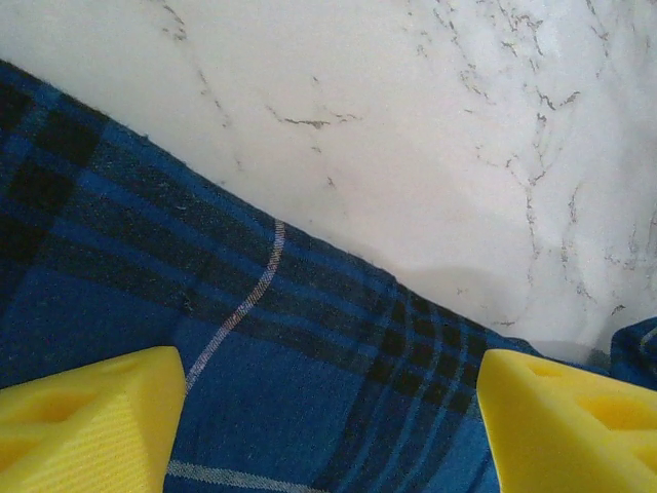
Has point (268, 187) got more than 5.3cm of space between it and the camera? (Y/N)
Answer: Y.
Quick one: depth of point (653, 294)? (Unit: centimetres)
Answer: Around 27.1cm.
Taking 4.5cm as the threshold, is point (288, 104) beyond it from the camera? (Y/N)
Answer: Y.
How far is point (403, 218) from where the picture was taken? (Unit: centimetres)
Answer: The camera is 12.7cm from point (403, 218).
